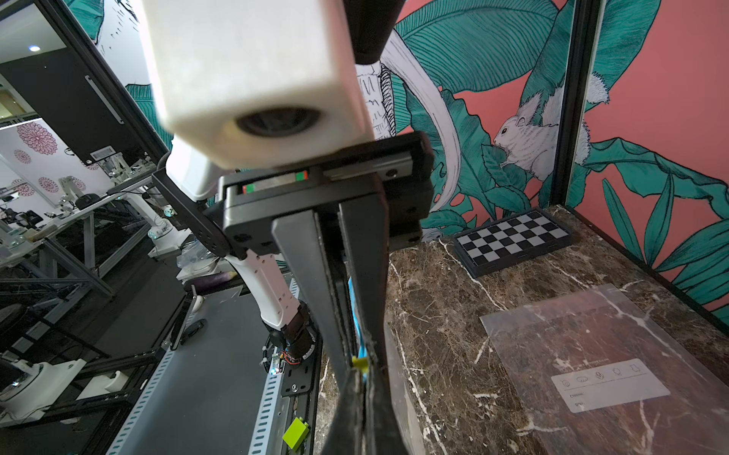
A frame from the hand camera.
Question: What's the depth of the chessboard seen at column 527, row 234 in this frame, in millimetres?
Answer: Its depth is about 635 mm.

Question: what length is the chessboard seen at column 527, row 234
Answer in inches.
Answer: I'd guess 9.9 in.

